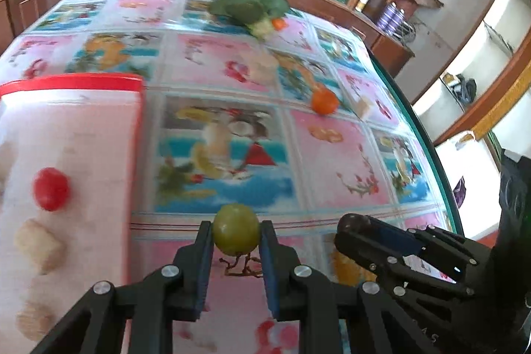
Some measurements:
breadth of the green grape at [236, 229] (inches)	1
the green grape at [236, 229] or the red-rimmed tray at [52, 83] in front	green grape
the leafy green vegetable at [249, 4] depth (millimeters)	303
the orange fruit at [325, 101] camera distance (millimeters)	254
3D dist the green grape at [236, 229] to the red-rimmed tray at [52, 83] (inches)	9
